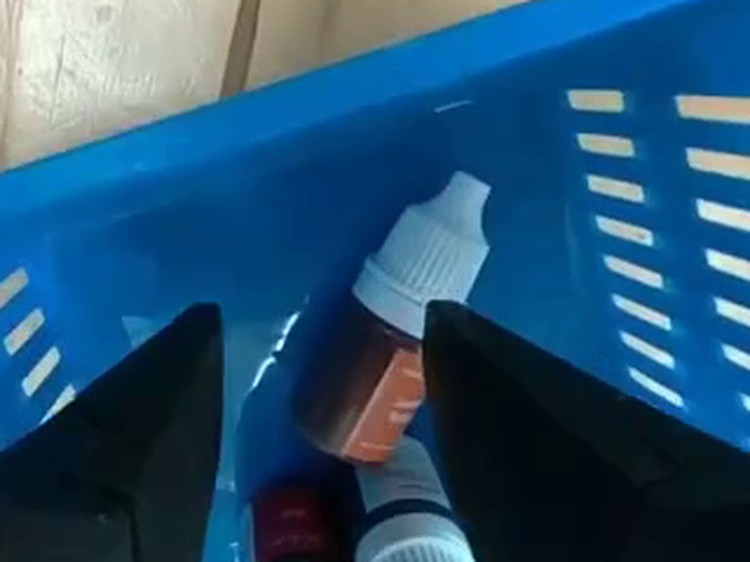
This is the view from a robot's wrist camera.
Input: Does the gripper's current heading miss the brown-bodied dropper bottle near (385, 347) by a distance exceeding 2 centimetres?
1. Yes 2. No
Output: 2
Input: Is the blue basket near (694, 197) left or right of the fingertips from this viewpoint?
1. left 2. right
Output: 2
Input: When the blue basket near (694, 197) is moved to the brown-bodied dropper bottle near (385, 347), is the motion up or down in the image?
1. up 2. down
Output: 2
